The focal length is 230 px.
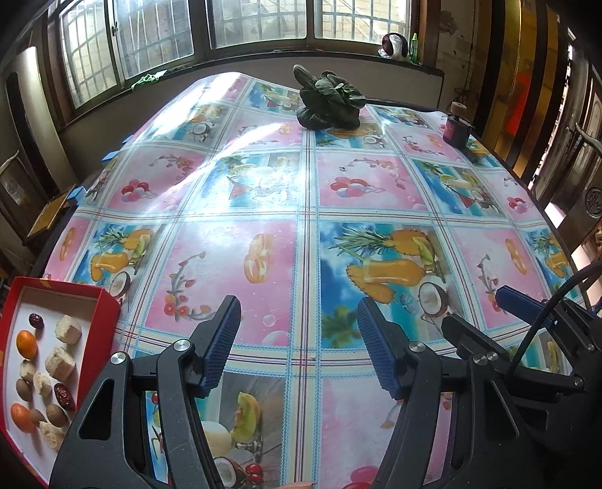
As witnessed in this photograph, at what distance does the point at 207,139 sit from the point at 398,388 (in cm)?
40.2

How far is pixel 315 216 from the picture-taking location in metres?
0.235

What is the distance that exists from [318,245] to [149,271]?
168mm

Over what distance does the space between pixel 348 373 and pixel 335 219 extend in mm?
147

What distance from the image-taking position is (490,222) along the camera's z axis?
22.5cm

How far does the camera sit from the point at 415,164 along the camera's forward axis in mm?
305

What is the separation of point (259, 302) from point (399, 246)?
5.48 inches

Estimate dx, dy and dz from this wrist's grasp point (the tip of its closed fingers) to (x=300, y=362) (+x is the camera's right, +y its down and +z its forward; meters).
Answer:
(0.002, 0.045, 0.015)

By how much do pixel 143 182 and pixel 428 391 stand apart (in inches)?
14.75

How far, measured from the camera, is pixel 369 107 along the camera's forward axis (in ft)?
1.610

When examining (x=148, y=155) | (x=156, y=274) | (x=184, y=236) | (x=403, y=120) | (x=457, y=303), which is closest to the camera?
(x=457, y=303)

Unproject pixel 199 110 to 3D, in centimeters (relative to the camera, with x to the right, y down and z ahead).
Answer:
(-18.8, -25.7, 35.9)

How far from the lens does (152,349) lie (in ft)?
0.482

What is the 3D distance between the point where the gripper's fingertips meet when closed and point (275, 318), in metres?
0.044

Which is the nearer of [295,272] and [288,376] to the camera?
[288,376]

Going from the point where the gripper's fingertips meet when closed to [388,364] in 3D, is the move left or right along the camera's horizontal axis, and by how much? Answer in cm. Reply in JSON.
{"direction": "right", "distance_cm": 3.3}

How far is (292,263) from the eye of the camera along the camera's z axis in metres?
0.198

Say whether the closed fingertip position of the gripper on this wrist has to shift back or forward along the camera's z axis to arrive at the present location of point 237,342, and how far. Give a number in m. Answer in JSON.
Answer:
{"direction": "forward", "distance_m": 0.024}

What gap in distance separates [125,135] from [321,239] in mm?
1636

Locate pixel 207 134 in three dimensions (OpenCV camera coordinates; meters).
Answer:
(-0.154, -0.190, 0.343)

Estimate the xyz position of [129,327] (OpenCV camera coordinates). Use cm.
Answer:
(-14.9, 7.3, 15.7)

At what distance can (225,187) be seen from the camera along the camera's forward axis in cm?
27.3

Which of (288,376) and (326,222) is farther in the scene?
(326,222)

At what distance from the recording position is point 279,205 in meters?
0.246

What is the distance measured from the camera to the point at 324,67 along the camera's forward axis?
0.940m

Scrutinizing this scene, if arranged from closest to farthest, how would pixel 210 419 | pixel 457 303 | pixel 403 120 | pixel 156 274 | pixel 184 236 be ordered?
pixel 210 419 < pixel 457 303 < pixel 156 274 < pixel 184 236 < pixel 403 120

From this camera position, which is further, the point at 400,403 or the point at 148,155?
the point at 148,155
